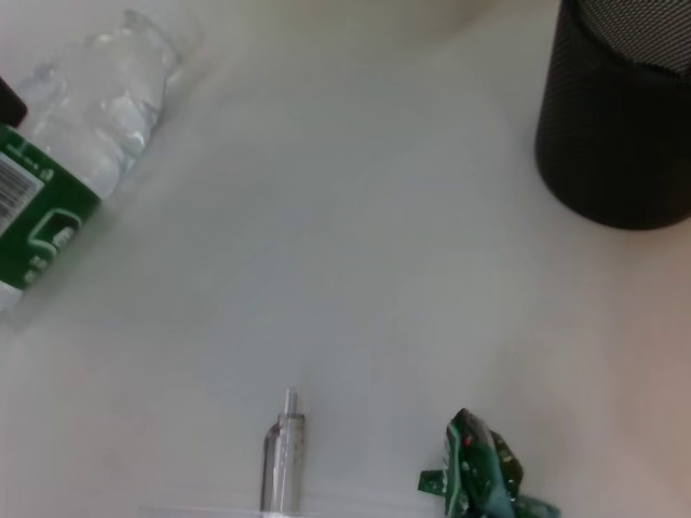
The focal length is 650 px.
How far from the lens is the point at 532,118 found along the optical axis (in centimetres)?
29.9

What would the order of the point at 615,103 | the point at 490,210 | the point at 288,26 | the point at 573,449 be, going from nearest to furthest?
the point at 615,103, the point at 573,449, the point at 490,210, the point at 288,26

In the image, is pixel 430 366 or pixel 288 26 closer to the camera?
pixel 430 366

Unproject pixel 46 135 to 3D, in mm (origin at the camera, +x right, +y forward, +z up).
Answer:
(-156, 337, 64)

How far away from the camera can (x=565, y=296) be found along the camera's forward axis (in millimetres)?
267

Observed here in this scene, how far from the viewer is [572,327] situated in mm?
262

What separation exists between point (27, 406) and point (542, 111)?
249mm

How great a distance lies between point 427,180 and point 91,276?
0.525ft

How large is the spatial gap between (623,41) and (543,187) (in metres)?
0.065

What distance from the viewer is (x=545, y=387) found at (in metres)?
0.256

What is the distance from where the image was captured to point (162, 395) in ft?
0.908

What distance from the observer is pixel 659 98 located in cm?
19.9

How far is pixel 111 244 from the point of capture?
30.8 centimetres

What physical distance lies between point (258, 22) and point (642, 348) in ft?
0.805

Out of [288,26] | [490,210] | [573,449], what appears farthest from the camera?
[288,26]

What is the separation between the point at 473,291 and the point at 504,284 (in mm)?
13

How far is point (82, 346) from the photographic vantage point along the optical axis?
29.0cm

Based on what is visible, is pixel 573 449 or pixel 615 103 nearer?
pixel 615 103

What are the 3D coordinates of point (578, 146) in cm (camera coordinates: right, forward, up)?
(8.3, 24.3, 4.2)

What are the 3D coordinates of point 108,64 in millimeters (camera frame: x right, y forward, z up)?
(-130, 351, 105)

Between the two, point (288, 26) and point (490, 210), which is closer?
point (490, 210)

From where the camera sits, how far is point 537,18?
318 millimetres

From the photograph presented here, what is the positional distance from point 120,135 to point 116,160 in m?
0.014
